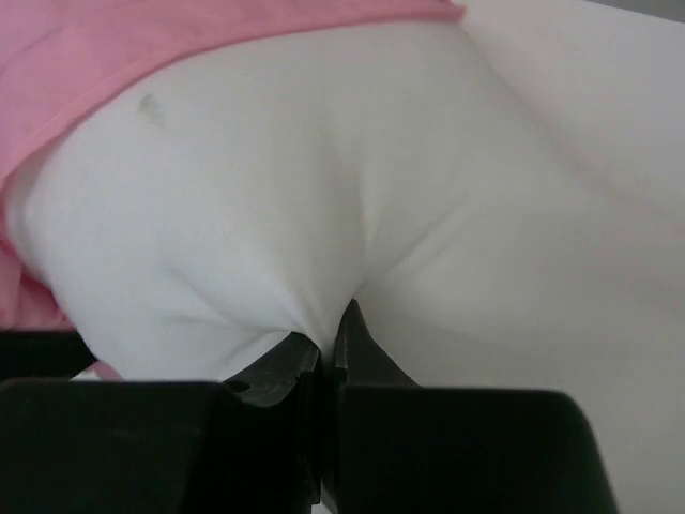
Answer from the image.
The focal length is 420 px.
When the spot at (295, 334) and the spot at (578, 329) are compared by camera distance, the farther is the spot at (578, 329).
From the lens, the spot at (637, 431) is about 26.7 centimeters away.
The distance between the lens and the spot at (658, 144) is 35.7 centimeters.
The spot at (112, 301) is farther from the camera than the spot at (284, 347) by 8.3 centimeters.
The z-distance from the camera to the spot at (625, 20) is 36.4 centimeters.
